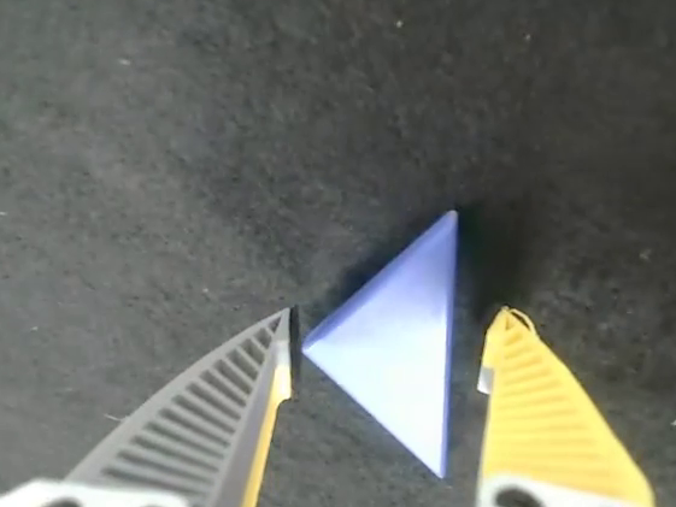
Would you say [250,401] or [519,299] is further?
[519,299]

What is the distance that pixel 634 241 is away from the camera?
0.109m

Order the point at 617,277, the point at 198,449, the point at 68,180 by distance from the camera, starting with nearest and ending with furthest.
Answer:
the point at 198,449, the point at 617,277, the point at 68,180

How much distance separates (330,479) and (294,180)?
88mm

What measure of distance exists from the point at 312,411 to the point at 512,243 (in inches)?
2.79

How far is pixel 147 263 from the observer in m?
0.143

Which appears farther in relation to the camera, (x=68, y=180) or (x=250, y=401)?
(x=68, y=180)

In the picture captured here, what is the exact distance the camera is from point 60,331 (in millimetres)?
159

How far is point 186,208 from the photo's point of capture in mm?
134

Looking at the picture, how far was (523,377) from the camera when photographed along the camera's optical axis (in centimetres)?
10.3

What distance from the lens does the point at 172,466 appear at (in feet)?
0.271

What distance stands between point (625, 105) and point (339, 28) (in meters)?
0.055

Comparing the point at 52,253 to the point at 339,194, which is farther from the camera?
the point at 52,253

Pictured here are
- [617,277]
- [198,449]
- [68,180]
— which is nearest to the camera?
[198,449]

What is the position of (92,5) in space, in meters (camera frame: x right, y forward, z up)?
(-0.054, 0.119, 0.055)

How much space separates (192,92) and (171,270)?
46 millimetres

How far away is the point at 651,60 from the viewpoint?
0.316ft

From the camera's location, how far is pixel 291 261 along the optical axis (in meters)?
0.132

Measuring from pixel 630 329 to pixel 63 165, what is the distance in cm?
13.7

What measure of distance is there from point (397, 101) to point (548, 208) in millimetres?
37

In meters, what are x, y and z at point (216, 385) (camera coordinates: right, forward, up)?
(-0.022, 0.100, -0.024)

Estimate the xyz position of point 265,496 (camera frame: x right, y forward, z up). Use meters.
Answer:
(-0.022, 0.166, -0.073)

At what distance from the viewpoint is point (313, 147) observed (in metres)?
0.119
